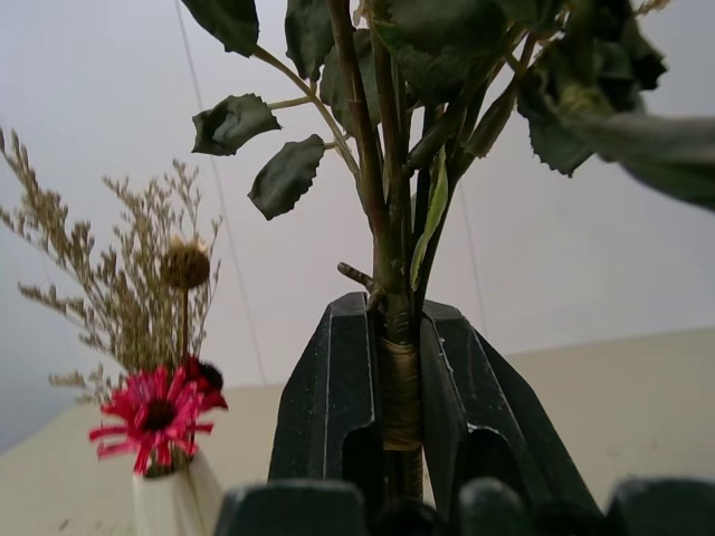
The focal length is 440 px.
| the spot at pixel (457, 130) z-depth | 8.1cm |
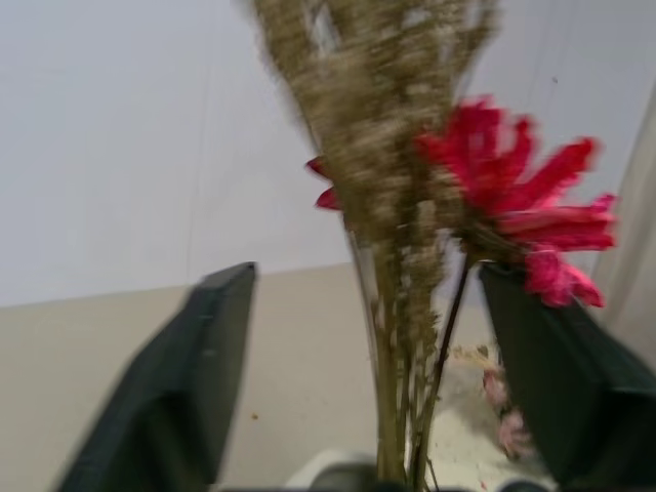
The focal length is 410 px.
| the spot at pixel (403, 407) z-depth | 10.5cm |
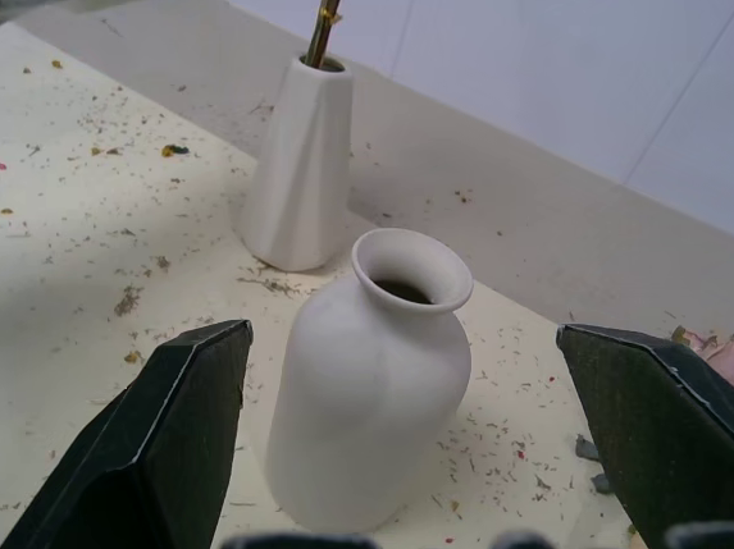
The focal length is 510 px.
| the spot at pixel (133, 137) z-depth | 47.3cm |
